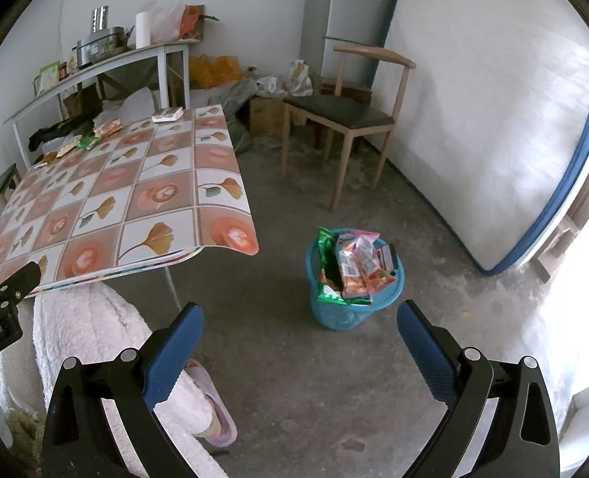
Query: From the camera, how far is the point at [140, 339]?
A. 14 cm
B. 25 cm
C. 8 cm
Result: B
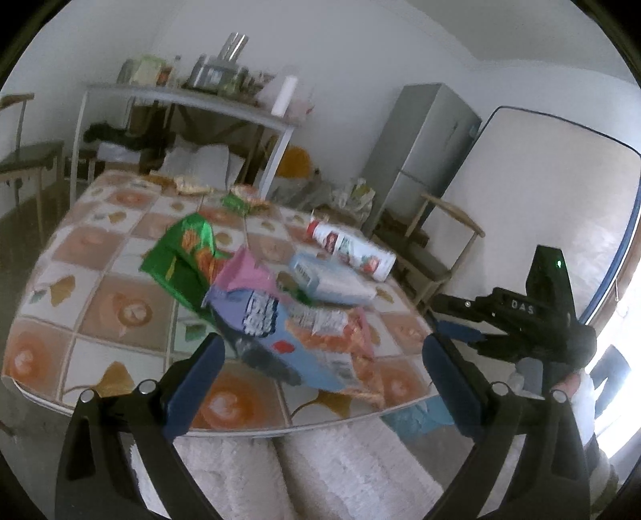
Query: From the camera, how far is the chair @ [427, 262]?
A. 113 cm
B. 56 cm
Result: A
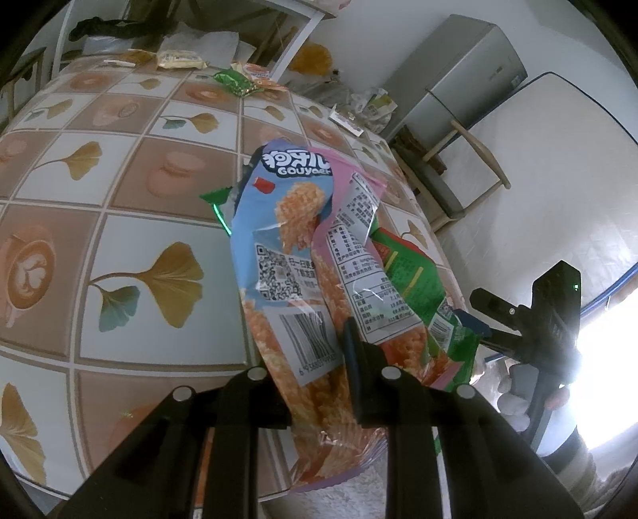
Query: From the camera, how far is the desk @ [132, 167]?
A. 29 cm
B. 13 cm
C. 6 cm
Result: B
